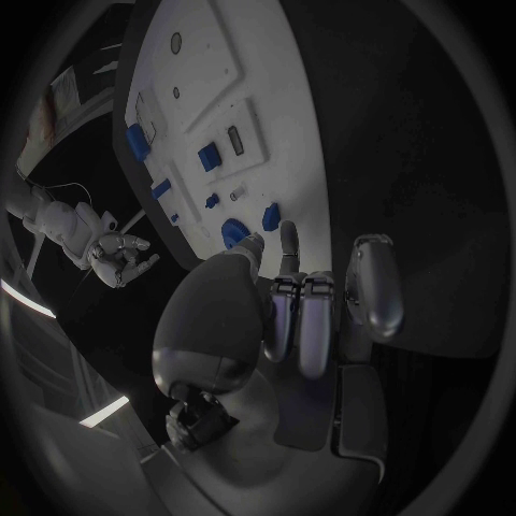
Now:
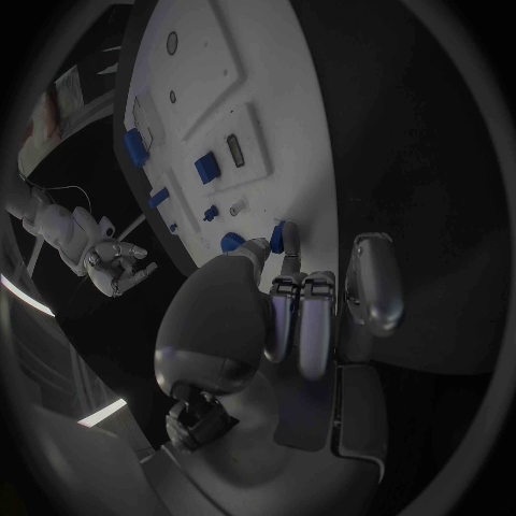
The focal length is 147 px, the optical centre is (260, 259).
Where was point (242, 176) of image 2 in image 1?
[241, 164]
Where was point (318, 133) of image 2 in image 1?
[308, 123]
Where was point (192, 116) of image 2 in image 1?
[195, 110]
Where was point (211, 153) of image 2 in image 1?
[213, 143]
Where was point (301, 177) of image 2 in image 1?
[294, 163]
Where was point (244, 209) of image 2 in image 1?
[243, 194]
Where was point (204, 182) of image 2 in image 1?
[206, 169]
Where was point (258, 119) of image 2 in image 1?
[256, 113]
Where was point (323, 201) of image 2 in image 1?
[314, 183]
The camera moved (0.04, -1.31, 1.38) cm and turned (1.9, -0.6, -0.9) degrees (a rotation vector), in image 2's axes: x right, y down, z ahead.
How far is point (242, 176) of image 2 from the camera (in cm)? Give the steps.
Match in image 1: (241, 164)
Lens distortion: too large to triangulate
Estimated depth ~ 13.1 cm
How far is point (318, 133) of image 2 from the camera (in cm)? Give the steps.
Match in image 1: (308, 123)
Lens distortion: too large to triangulate
Estimated depth ~ 8.2 cm
